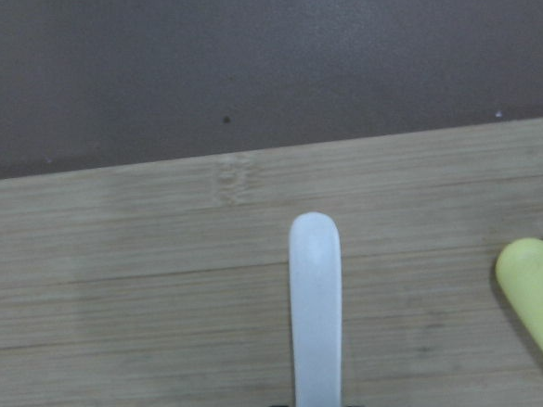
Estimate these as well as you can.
Question: please estimate depth for the spot at (434,368)
(A) 103 millimeters
(B) 151 millimeters
(C) 70 millimeters
Answer: B

Question: please estimate depth for the spot at (300,68)
(A) 32 millimeters
(B) 97 millimeters
(C) 55 millimeters
(D) 169 millimeters
Answer: D

Question: please estimate depth for the spot at (495,362)
(A) 292 millimeters
(B) 149 millimeters
Answer: B

Question: please estimate depth for the spot at (417,343)
(A) 73 millimeters
(B) 312 millimeters
(C) 151 millimeters
(D) 646 millimeters
Answer: C

Question: please estimate depth for the spot at (171,241)
(A) 157 millimeters
(B) 77 millimeters
(C) 110 millimeters
Answer: A

Question: please estimate depth for the spot at (71,354)
(A) 95 millimeters
(B) 160 millimeters
Answer: B

Question: camera to the spot at (316,337) distance pls
(A) 76 millimeters
(B) 148 millimeters
Answer: B

